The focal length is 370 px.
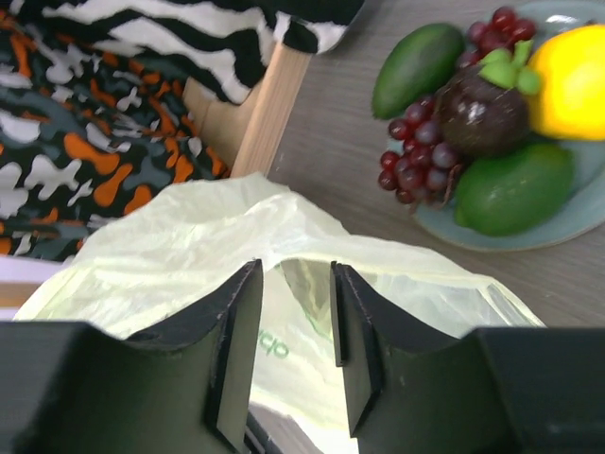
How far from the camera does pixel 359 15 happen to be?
46.6 centimetres

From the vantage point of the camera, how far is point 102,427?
1.53 inches

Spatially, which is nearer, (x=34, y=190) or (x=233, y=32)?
(x=34, y=190)

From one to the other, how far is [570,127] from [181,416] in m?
0.289

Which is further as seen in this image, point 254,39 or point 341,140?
point 254,39

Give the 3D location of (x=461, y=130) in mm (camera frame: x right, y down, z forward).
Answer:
(110, -67, 256)

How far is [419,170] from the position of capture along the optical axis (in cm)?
31.0

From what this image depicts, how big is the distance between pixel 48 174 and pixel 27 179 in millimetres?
17

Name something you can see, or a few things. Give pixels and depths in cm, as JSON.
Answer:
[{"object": "wooden post", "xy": [269, 105], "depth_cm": 50.2}, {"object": "lemon", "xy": [572, 79], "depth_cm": 23.2}, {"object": "green lime", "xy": [514, 189], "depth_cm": 25.9}, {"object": "avocado", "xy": [416, 67], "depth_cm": 32.3}, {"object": "dark round fruit", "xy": [482, 113], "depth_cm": 24.2}, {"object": "grey-blue plate", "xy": [578, 222], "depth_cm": 27.1}]

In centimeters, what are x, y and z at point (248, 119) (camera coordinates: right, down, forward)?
(-8.9, -17.0, 58.7)

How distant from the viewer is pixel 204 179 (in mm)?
496

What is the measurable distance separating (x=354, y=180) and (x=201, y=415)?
15.29 inches

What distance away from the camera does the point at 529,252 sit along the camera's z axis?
0.306 metres

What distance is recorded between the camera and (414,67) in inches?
12.76

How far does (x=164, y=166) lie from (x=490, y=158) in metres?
0.351

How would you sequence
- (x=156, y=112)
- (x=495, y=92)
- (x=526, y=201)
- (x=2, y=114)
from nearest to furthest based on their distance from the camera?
(x=495, y=92) < (x=526, y=201) < (x=2, y=114) < (x=156, y=112)

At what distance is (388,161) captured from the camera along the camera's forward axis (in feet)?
1.140

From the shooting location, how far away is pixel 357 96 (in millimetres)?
452
